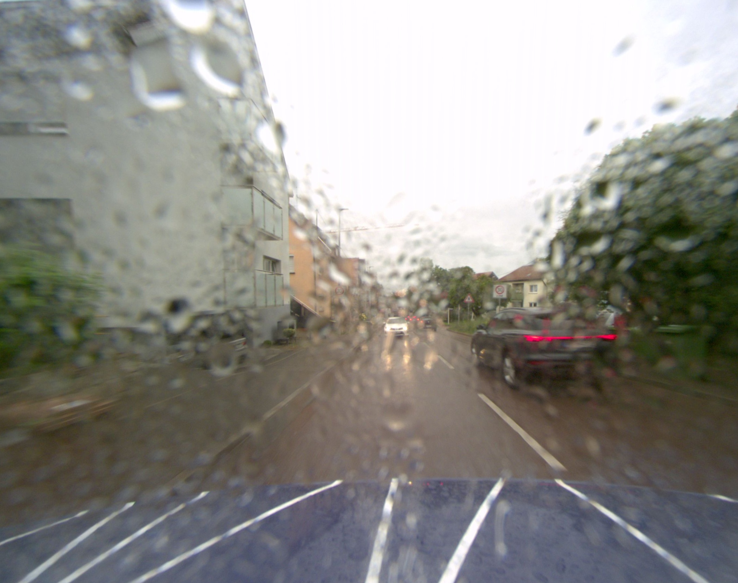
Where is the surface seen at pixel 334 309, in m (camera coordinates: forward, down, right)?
(31.07, 1.82, -3.20)

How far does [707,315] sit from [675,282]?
4052mm

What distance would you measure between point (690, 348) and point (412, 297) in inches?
2344

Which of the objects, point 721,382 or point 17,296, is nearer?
point 17,296

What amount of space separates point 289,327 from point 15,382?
1148cm

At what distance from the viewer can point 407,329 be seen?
893 inches

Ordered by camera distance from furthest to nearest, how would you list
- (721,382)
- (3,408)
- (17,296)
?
(721,382)
(17,296)
(3,408)

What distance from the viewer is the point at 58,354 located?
13.6 ft

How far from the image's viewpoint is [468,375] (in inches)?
319

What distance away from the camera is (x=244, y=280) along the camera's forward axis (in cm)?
1103

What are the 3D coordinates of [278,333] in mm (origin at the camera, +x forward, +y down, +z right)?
(15226, 2001, -4177)

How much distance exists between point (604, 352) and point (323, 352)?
11.0m

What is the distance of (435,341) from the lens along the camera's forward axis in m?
19.1

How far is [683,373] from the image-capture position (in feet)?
17.5

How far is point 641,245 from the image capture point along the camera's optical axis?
254 inches

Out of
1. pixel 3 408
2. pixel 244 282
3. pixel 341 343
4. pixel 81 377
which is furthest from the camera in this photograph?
pixel 341 343

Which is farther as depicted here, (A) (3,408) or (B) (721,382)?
(B) (721,382)

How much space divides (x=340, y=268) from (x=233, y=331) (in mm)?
21766

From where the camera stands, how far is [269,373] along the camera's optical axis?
9.19 m

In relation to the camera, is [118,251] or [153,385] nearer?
[153,385]

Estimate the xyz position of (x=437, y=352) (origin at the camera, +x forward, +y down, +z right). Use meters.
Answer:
(13.43, 2.68, 3.00)

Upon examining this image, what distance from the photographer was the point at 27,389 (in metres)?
3.64

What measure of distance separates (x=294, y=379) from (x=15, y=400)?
202 inches
